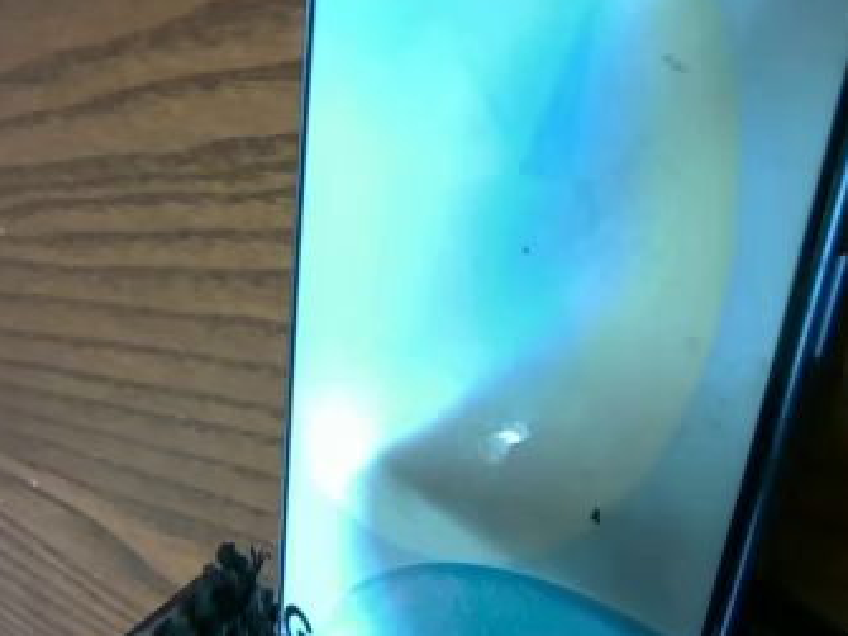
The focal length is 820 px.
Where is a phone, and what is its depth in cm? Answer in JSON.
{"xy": [616, 19], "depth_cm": 8.6}
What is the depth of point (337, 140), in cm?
10.6
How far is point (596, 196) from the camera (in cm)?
9.0
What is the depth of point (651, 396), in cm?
9.1
